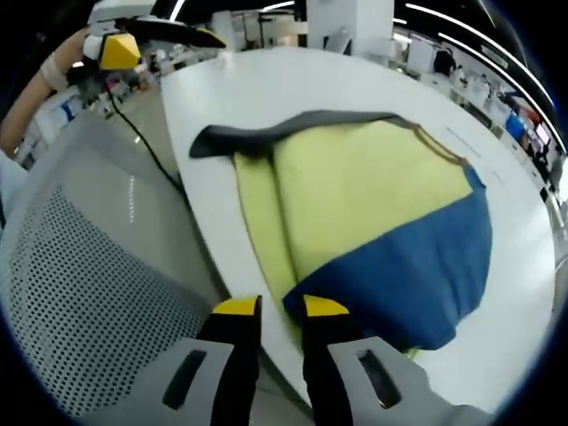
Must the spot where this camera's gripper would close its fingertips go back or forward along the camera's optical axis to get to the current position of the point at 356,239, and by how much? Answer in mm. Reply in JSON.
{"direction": "forward", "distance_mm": 20}

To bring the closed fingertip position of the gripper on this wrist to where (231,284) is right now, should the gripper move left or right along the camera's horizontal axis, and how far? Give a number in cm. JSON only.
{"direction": "left", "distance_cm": 5.1}

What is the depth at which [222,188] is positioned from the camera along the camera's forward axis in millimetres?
202

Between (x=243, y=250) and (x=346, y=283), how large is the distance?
91 millimetres

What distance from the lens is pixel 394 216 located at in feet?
0.532

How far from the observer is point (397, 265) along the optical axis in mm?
103

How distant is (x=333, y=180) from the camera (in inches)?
7.36

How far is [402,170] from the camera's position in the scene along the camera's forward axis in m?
0.201

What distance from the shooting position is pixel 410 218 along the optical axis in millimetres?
159

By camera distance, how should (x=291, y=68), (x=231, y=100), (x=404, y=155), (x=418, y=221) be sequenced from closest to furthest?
(x=418, y=221)
(x=404, y=155)
(x=231, y=100)
(x=291, y=68)

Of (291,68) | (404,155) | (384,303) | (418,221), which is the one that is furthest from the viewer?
(291,68)

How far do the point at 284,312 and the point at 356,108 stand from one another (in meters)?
0.373

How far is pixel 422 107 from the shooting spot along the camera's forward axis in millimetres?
364

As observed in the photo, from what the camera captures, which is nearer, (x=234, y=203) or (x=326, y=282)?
(x=326, y=282)

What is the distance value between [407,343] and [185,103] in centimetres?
60.8

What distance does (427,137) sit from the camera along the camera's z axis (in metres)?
0.256

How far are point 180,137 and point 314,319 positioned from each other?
1.117ft

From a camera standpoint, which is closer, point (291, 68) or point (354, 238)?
point (354, 238)

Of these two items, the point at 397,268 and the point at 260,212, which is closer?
the point at 397,268

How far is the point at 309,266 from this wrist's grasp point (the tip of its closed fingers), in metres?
0.020

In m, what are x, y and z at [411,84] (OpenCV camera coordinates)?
(0.592, -0.586, 0.543)

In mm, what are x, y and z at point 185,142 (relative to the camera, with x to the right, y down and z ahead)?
(-157, -119, 269)

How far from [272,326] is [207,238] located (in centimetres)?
9.7

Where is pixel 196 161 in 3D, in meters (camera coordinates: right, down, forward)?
(-0.116, -0.074, 0.236)

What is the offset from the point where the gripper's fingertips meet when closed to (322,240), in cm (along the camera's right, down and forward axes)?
(2.2, -3.5, 1.7)

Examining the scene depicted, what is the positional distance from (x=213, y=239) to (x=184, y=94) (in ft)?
1.887

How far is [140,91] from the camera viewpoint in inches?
152.40
